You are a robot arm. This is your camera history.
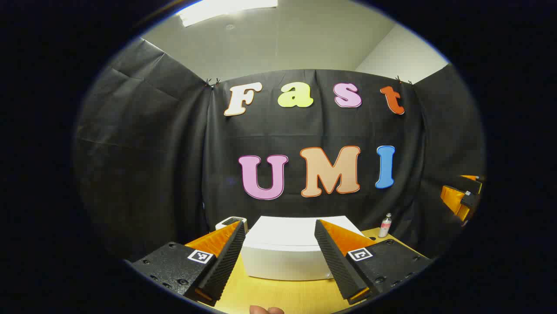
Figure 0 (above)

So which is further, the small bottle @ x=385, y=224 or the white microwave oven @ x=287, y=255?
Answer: the small bottle
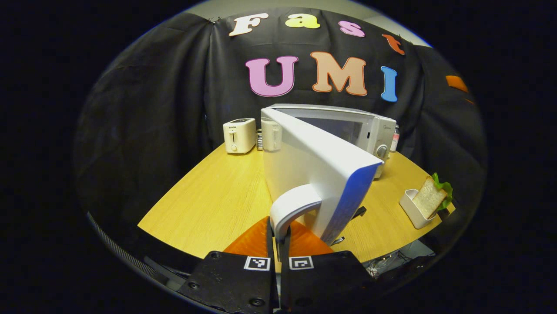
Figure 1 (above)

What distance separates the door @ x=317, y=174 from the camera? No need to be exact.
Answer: about 4 in
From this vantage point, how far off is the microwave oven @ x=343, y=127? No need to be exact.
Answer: about 15 in
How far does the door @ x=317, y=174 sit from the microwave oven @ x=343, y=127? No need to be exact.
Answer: about 14 in
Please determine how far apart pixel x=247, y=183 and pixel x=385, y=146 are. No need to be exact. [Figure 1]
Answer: about 18 in
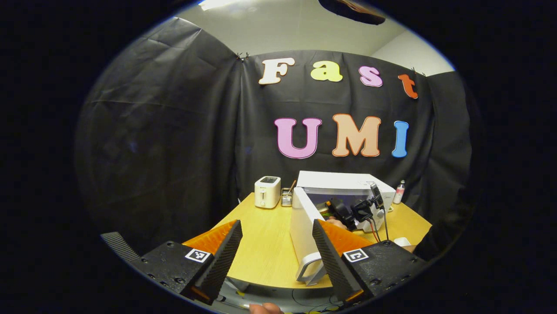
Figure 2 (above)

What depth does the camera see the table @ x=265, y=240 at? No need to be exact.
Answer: about 18 in
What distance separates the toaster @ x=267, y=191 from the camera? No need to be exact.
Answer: about 27 in
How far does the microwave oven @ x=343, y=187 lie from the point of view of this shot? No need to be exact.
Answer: about 18 in
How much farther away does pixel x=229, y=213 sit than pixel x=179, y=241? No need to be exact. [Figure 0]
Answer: about 11 in
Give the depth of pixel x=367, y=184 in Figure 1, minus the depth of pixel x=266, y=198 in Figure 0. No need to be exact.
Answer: -27 in
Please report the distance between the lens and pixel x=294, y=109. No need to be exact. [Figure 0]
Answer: about 32 in
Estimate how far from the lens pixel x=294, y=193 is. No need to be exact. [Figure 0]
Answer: about 29 in
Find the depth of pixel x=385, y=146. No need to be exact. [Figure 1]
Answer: about 13 in
